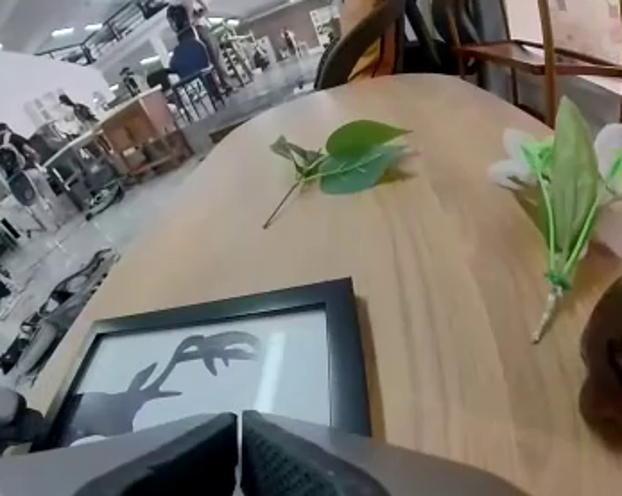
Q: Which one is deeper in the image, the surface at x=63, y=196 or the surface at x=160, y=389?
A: the surface at x=63, y=196
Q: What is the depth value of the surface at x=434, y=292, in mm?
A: 144 mm
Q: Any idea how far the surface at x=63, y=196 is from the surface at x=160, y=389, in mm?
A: 4143 mm
